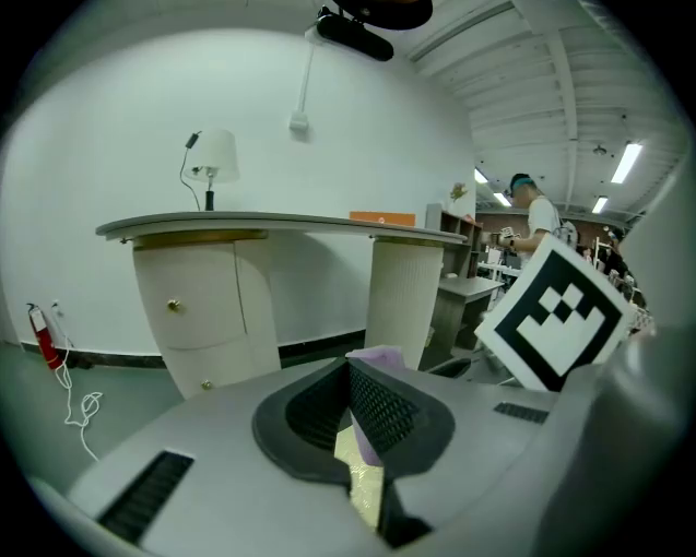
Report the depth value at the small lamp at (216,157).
39.6cm

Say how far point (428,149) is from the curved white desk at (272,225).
145.7cm

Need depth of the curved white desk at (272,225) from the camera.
28.4cm

